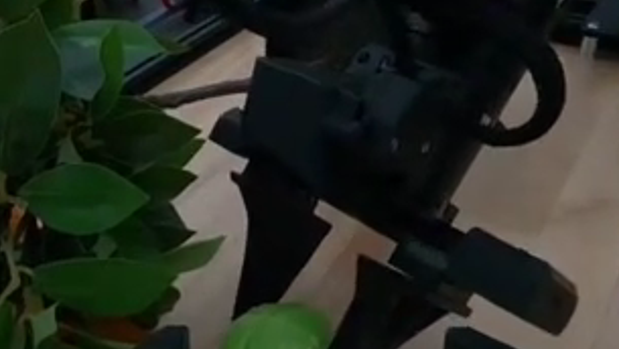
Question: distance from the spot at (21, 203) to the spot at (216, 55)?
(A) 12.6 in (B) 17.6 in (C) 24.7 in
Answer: B

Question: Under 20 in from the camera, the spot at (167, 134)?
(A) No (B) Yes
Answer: B

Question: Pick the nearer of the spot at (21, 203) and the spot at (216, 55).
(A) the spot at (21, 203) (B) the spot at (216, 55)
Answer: A

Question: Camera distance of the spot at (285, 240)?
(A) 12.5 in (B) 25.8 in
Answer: A

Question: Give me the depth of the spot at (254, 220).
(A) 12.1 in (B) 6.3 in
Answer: A

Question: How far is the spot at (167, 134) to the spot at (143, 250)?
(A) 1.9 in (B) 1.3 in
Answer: A

